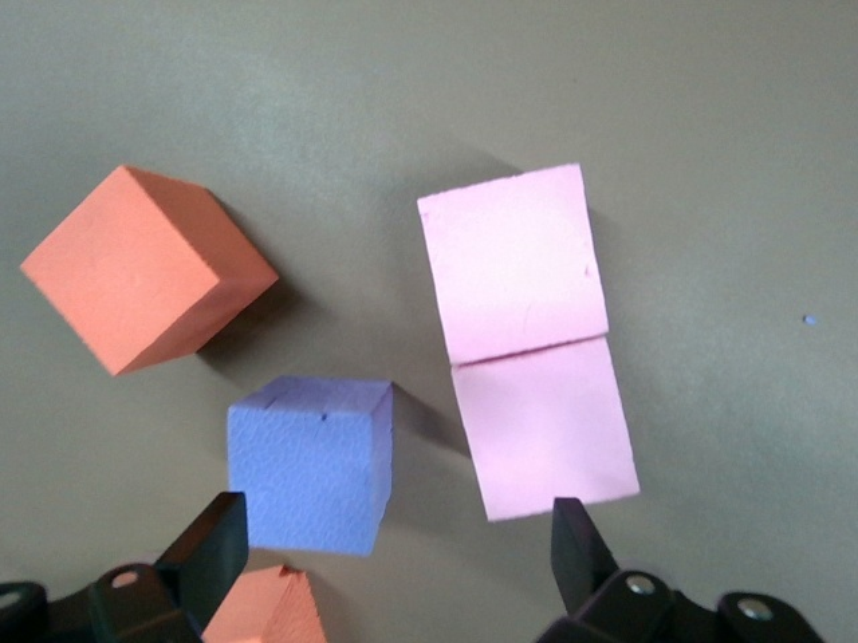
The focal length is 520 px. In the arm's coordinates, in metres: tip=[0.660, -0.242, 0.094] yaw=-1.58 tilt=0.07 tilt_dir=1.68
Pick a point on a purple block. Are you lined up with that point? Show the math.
Purple block: pixel (311, 462)
Spot straight below the gripper: (426, 431)
Offset right in the image ≈ -0.041 m
Offset up in the image ≈ 0.005 m, after correcting for the viewing angle (in raw pixels, the point is below the landing spot)
Image right, in the arm's axes = (cos(yaw), sin(yaw)) = (cos(-1.58), sin(-1.58)) = (-0.009, -1.000)
Image up, in the arm's axes = (-sin(yaw), cos(yaw)) = (1.000, -0.009)
Move = offset right × image right + offset up × image up = -0.041 × (-0.009, -1.000) + 0.005 × (1.000, -0.009) = (0.005, 0.041) m
Goal = tip + move = (0.660, -0.242) + (0.005, 0.041) = (0.665, -0.201) m
Distance to move = √(0.005² + 0.041²) = 0.041 m
Lined up (within 0.02 m)? 0.041 ≥ 0.02, so no
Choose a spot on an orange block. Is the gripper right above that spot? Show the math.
Orange block: pixel (145, 268)
Spot straight below the gripper: (426, 431)
Offset right in the image ≈ -0.104 m
Offset up in the image ≈ 0.083 m
Image right, in the arm's axes = (cos(yaw), sin(yaw)) = (cos(-1.58), sin(-1.58)) = (-0.009, -1.000)
Image up, in the arm's axes = (-sin(yaw), cos(yaw)) = (1.000, -0.009)
Move = offset right × image right + offset up × image up = -0.104 × (-0.009, -1.000) + 0.083 × (1.000, -0.009) = (0.084, 0.103) m
Goal = tip + move = (0.660, -0.242) + (0.084, 0.103) = (0.744, -0.139) m
Distance to move = √(0.084² + 0.103²) = 0.133 m
Lined up (within 0.02 m)? 0.133 ≥ 0.02, so no
